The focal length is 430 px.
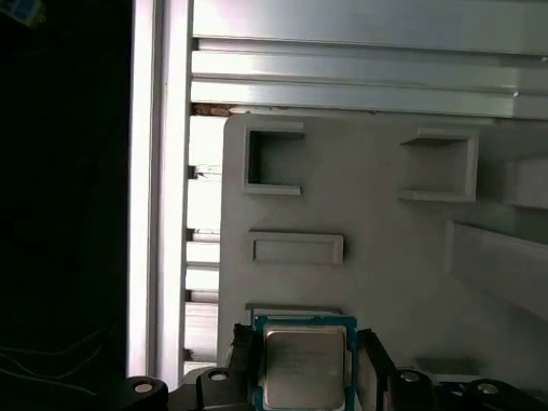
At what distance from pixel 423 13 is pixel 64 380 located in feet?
4.140

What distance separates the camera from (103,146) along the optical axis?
1.112m

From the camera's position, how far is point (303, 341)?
153mm

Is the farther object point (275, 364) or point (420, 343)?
point (420, 343)

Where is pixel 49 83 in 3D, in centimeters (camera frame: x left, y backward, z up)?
(57.1, -109.9, 31.0)

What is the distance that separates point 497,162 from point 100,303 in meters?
1.103

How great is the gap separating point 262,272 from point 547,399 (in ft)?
0.668

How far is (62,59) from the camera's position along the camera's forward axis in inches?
43.09

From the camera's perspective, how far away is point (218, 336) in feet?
0.898

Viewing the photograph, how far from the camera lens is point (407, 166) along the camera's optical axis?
261mm

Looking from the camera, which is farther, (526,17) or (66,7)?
(66,7)

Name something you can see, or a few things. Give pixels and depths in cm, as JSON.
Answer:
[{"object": "cpu", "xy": [304, 373], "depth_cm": 15.4}, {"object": "grey fixture tray", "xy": [397, 257], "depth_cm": 26.5}]

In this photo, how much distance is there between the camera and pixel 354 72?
0.875ft

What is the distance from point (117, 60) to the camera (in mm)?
1096

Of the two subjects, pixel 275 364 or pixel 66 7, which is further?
pixel 66 7

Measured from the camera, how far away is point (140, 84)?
0.269m

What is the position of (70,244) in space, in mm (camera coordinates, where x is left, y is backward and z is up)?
(534, -1132, -102)
